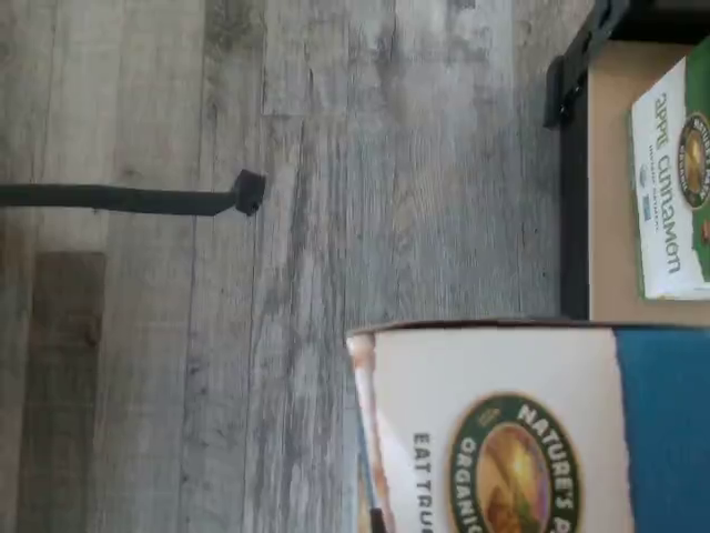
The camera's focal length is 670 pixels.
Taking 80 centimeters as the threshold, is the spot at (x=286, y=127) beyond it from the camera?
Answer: no
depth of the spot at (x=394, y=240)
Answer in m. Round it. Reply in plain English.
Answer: Relative to the camera, the spot at (x=394, y=240) sits at a depth of 0.51 meters.
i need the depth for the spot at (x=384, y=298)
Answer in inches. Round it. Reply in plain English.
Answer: The depth of the spot at (x=384, y=298) is 20 inches.
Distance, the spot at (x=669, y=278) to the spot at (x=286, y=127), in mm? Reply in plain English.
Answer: Between the spot at (x=669, y=278) and the spot at (x=286, y=127), the distance is 302 millimeters.
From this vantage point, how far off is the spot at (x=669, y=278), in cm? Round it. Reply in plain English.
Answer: From the viewpoint of this photo, the spot at (x=669, y=278) is 38 centimeters away.
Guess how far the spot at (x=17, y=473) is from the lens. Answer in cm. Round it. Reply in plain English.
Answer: Relative to the camera, the spot at (x=17, y=473) sits at a depth of 49 centimeters.
